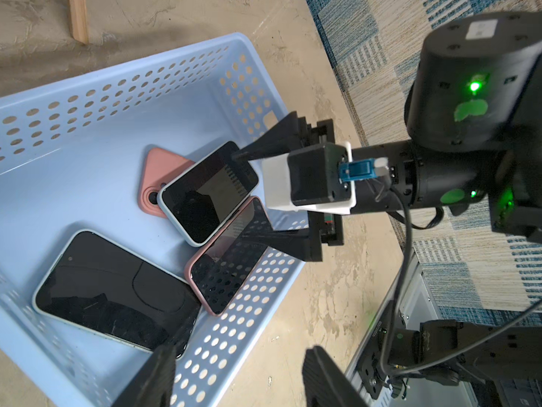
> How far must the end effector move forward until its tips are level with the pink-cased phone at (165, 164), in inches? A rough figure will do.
Approximately 9 in.
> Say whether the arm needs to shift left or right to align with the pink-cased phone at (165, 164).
Left, as far as I can tell.
